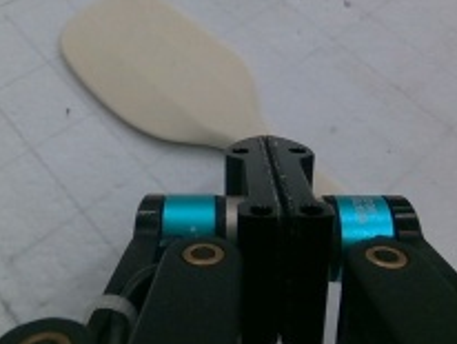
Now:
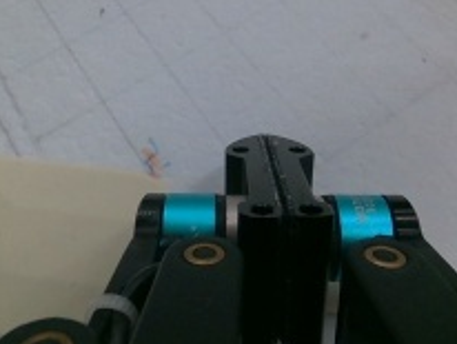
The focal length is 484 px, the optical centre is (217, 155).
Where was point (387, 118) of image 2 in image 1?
hidden
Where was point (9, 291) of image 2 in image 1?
out of view
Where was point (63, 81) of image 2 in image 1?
[33, 190]
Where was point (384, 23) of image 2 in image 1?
[348, 117]
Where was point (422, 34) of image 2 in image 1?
[383, 126]
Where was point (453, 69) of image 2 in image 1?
[416, 159]
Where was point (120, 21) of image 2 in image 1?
[89, 121]
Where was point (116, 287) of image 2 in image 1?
on the gripper
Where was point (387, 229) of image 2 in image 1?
on the gripper
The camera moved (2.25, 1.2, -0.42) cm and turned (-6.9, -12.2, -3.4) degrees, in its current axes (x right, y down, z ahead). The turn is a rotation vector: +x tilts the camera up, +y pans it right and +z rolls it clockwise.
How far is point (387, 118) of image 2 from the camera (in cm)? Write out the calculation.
Match in image 1: hidden, so can't triangulate
Estimated depth ≈ 12.0 cm
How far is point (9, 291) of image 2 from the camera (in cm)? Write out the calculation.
Match in image 1: out of view, so can't triangulate
Estimated depth ≈ 10.7 cm
